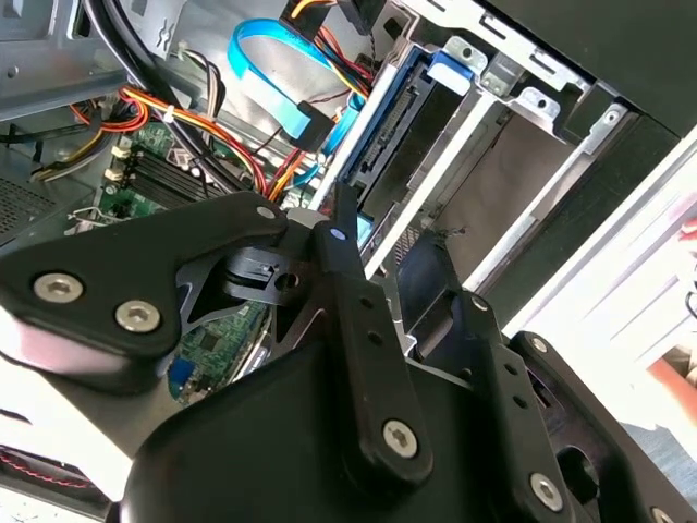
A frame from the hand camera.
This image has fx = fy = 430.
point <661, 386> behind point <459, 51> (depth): 49.9 cm.
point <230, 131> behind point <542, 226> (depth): 15.8 cm.
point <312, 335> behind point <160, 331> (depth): 2.7 cm.
